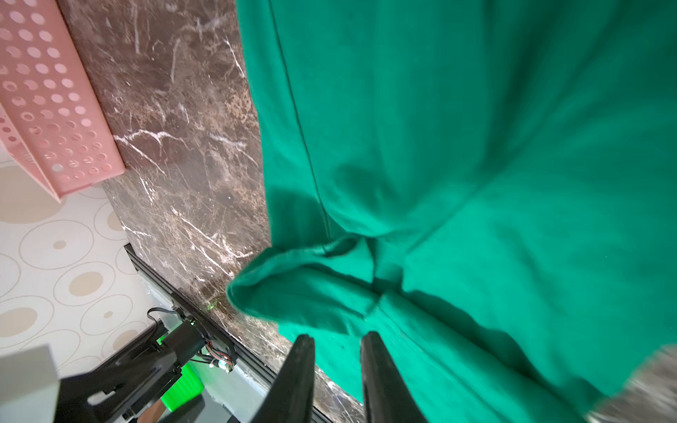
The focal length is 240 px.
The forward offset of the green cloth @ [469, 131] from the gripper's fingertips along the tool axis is 4.1 centimeters.
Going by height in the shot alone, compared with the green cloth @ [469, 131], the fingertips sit lower.
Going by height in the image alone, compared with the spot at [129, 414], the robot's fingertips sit higher.
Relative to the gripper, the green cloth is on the right.
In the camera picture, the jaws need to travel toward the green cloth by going up.
